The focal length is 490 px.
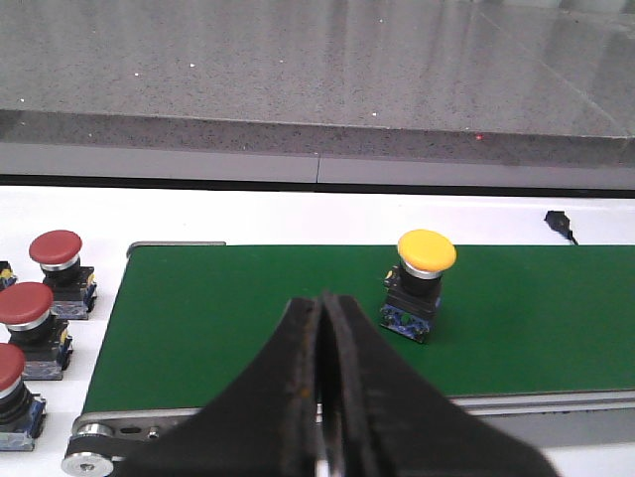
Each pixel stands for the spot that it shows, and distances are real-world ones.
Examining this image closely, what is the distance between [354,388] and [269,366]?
15 millimetres

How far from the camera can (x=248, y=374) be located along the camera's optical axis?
0.260 feet

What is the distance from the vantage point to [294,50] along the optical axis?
29.12 inches

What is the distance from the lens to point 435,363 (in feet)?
1.10

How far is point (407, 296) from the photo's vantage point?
33.8cm

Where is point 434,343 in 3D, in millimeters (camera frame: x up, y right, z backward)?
(-91, 83, -349)

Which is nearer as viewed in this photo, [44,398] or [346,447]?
[346,447]

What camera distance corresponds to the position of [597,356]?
35.3 centimetres

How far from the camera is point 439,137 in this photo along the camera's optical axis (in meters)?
0.57

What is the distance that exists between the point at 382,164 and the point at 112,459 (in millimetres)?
428

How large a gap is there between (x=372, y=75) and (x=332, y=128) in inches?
7.00

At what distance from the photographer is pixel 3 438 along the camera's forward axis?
32.3 centimetres

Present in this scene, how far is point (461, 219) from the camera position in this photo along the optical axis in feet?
1.94

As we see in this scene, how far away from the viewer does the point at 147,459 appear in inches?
2.18

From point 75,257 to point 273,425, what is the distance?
0.38m

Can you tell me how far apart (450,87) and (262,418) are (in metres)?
0.67

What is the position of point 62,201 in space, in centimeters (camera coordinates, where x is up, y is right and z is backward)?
(1.7, -28.9, -55.3)

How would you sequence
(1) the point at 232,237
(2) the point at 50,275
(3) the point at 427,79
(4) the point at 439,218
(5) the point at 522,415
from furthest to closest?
(3) the point at 427,79 > (4) the point at 439,218 > (1) the point at 232,237 > (2) the point at 50,275 > (5) the point at 522,415

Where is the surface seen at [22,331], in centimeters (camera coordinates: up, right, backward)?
(-8.0, -20.6, -34.2)

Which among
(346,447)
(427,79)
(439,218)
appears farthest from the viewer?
(427,79)

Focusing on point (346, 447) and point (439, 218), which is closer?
point (346, 447)

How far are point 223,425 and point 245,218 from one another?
500mm

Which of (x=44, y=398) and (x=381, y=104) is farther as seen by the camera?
(x=381, y=104)
